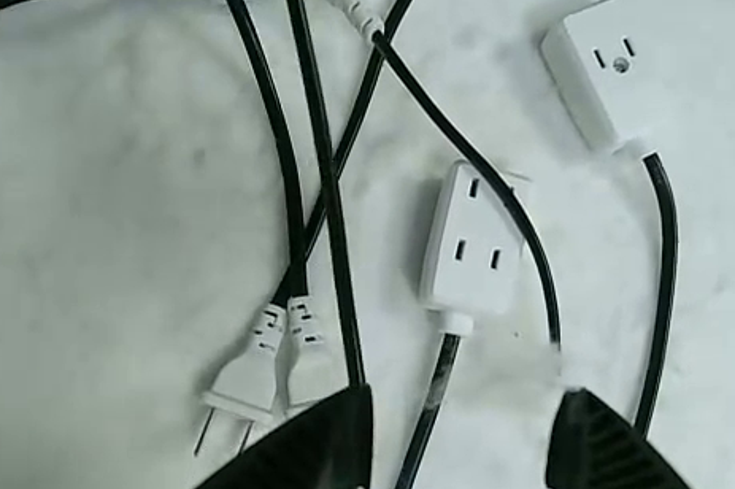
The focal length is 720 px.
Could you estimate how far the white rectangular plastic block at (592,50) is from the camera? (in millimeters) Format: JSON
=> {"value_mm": 252}
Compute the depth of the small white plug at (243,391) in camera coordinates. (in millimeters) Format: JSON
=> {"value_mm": 234}
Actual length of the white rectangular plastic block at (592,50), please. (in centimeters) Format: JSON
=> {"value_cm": 4.8}
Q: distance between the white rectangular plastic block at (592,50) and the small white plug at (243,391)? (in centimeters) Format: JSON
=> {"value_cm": 16.7}
